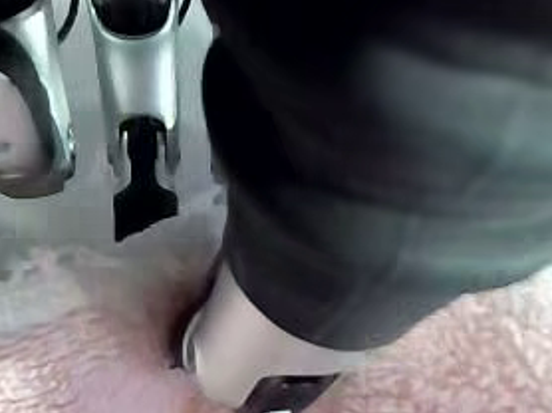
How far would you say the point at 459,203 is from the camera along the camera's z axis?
66mm

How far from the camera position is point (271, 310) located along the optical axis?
86 millimetres

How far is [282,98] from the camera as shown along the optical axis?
0.063 m

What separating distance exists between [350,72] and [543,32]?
1.6 cm

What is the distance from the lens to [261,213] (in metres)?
0.075

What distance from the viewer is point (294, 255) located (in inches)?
3.06

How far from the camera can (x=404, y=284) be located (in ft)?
0.250

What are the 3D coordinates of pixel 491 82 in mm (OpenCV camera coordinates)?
(19, -11, 55)

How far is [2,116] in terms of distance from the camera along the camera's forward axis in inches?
4.40

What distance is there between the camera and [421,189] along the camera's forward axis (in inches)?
2.53

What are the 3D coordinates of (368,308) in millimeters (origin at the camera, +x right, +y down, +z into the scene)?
(12, 14, 82)

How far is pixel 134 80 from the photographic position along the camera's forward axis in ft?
0.445

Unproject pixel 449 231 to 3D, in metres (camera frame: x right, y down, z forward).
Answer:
(0.020, 0.003, 0.070)
